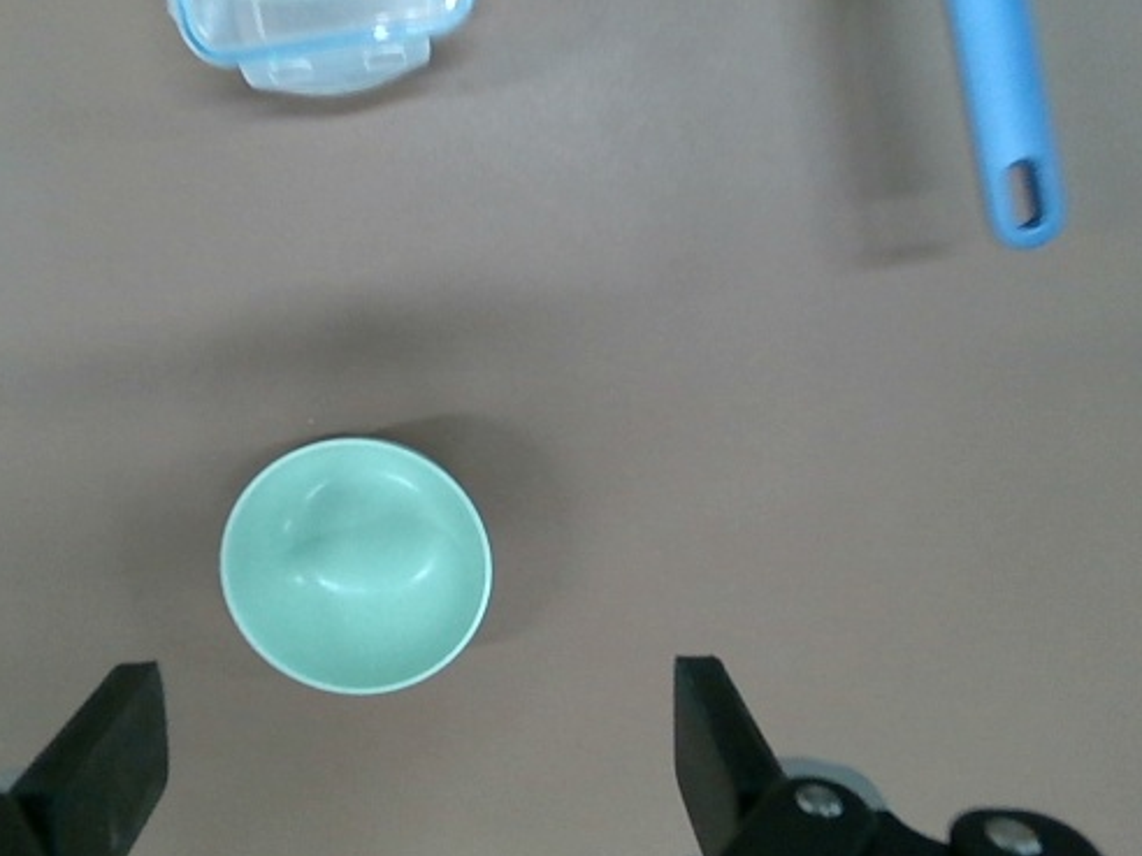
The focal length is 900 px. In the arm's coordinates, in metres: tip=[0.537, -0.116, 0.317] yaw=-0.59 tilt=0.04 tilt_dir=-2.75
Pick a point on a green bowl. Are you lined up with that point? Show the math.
Green bowl: at (353, 564)
Spot straight below the gripper: (467, 374)
Error right in the image: about -0.063 m
Error up in the image: about -0.104 m
Image right, in the arm's axes = (cos(yaw), sin(yaw)) = (cos(-0.59), sin(-0.59)) = (0.831, -0.556)
Image up, in the arm's axes = (-sin(yaw), cos(yaw)) = (0.556, 0.831)
Move = error right * image right + error up * image up = -0.063 * (0.831, -0.556) + (-0.104) * (0.556, 0.831) = (-0.110, -0.051) m
Goal = tip + move = (0.537, -0.116) + (-0.110, -0.051) = (0.427, -0.167) m
Distance to move = sqrt((-0.110)^2 + (-0.051)^2) = 0.121 m
Lined up (within 0.02 m)? 0.121 >= 0.02, so no
